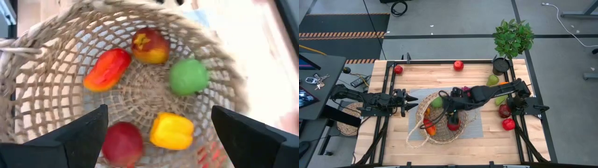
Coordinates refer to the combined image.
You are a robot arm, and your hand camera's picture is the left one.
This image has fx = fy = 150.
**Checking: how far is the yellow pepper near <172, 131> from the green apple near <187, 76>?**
~106 mm

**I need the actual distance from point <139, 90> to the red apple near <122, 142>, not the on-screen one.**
~133 mm

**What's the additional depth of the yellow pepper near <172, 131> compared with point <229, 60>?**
~105 mm

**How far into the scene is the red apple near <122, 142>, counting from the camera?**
~252 mm

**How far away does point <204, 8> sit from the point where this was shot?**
~429 mm

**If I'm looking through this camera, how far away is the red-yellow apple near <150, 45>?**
~292 mm

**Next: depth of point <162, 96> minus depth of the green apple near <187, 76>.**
~58 mm

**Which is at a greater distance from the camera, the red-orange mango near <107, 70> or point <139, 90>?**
point <139, 90>

